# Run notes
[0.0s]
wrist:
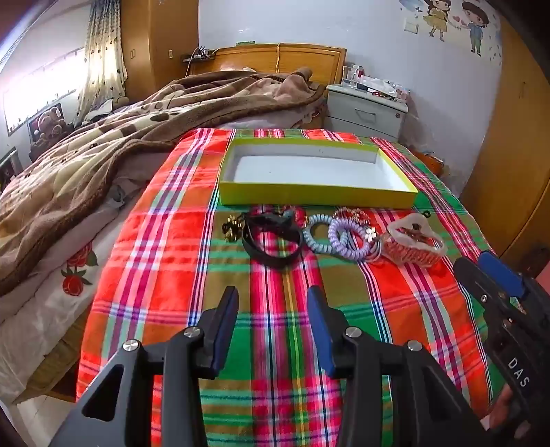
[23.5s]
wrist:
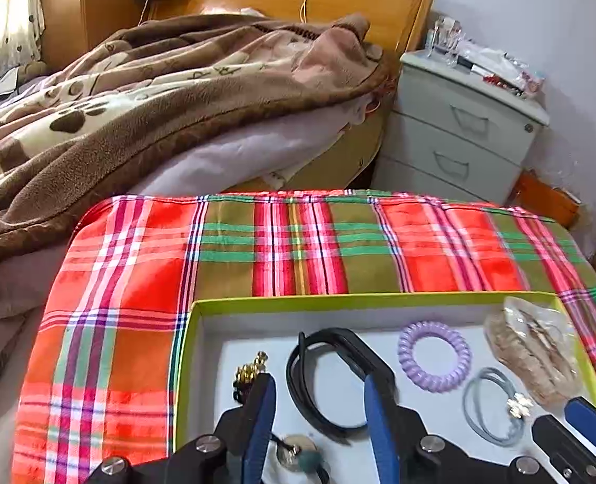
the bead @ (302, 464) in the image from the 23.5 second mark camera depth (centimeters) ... 13.1
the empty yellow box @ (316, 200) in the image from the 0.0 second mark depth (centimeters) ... 26.0
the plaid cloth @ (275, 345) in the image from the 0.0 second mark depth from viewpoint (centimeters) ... 14.2
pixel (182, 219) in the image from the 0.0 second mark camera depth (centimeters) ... 23.5
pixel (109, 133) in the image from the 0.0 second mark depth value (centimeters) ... 62.0
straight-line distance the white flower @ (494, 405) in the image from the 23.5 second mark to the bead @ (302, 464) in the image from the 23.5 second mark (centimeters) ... 13.4
